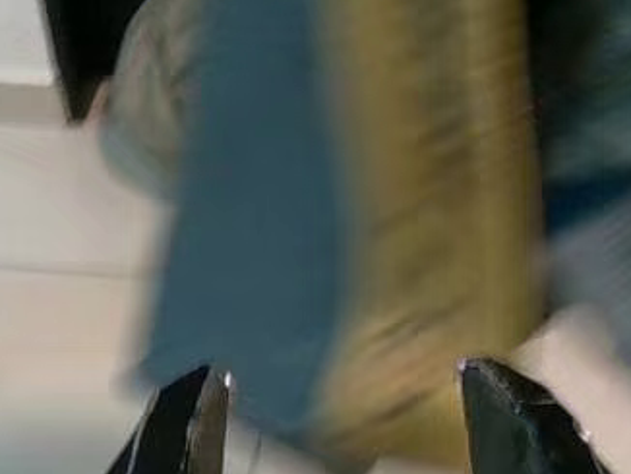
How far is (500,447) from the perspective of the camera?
0.308ft

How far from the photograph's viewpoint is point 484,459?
10.0 centimetres

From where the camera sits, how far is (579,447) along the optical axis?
8.4 cm

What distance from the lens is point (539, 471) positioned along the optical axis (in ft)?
0.270
